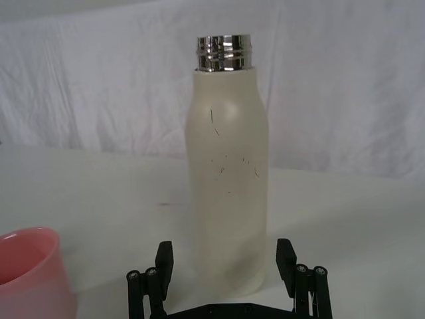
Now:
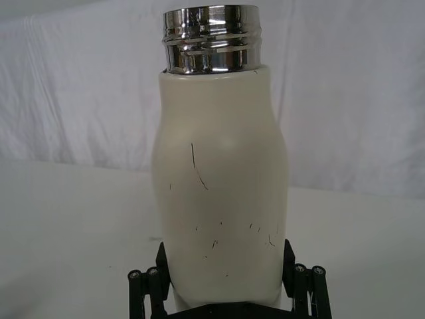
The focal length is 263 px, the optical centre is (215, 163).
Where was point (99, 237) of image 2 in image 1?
[117, 204]
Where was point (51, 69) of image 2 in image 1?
[66, 64]
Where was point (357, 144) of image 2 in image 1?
[330, 134]
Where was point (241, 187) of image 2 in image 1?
[238, 135]
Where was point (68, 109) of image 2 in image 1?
[79, 101]
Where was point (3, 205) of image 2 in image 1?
[27, 182]
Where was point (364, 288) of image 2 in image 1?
[325, 234]
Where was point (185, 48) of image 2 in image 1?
[209, 57]
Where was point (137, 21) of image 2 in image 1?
[147, 26]
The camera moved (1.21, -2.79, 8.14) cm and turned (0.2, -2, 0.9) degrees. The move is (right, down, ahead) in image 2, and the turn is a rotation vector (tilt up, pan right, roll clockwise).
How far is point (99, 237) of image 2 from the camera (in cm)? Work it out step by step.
Match in image 1: (117, 204)
Lens distortion: small
Corrected for the turn = (117, 204) rotated by (-0.2, 2, -0.9) degrees = (128, 206)
Parallax in y = 206 - 237 = -31 px
Pixels from centre = 206 - 163 = 43 px
Depth = (focal length * move down - pixels from centre * move ahead) / parallax = (263 * (-2.79) - 43 * 8.14) / (-31) = (-733.77 - 350.02) / (-31) = -1083.79 / (-31) = 35.0 cm
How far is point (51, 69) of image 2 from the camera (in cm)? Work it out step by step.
Match in image 1: (66, 64)
Lens distortion: small
Corrected for the turn = (66, 64) rotated by (-0.2, 2, -0.9) degrees = (77, 69)
Parallax in x = 77 - 51 = 26 px
Pixels from centre = 77 - 215 = -138 px
Depth = (focal length * move right - pixels from centre * move ahead) / parallax = (263 * 1.21 - (-138) * 8.14) / 26 = (318.23 - (-1123.32)) / 26 = 1441.55 / 26 = 55.4 cm
